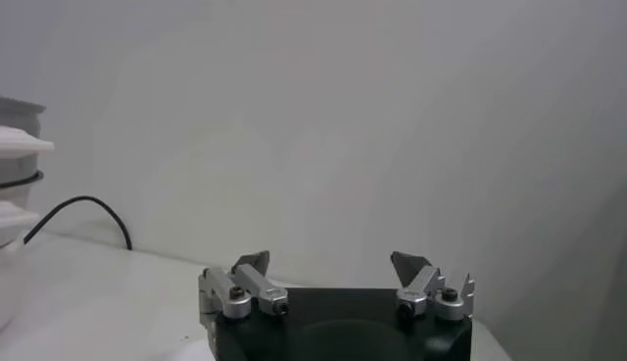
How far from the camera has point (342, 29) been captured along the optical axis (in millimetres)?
473

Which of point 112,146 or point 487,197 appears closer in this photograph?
point 487,197

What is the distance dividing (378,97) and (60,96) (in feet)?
1.830

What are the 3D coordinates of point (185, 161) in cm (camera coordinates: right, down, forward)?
(-21.9, -3.4, 53.4)

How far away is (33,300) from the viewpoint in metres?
0.373

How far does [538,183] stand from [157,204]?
23.33 inches

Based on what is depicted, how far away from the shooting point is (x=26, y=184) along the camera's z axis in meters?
0.281

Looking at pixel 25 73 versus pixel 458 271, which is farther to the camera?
pixel 25 73

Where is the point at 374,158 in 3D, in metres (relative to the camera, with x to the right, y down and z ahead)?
(0.086, -0.035, 0.480)

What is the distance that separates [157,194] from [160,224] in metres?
0.050

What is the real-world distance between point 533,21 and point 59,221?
2.713 ft

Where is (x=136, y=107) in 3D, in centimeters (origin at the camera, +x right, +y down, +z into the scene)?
(-31.0, -12.8, 54.7)

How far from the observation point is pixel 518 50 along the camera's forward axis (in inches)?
16.95

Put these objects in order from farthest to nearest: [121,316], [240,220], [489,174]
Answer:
[240,220] > [489,174] > [121,316]

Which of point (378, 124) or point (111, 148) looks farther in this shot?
point (111, 148)

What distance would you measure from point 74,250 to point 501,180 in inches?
26.57

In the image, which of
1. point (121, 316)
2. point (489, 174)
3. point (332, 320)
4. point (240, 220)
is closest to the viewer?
point (332, 320)

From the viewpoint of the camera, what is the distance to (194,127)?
533mm

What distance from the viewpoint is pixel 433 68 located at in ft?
1.480

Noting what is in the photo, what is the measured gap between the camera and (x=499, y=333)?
482 millimetres

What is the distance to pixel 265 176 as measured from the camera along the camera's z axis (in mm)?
513

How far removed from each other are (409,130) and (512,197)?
0.175 metres

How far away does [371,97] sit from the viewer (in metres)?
0.472
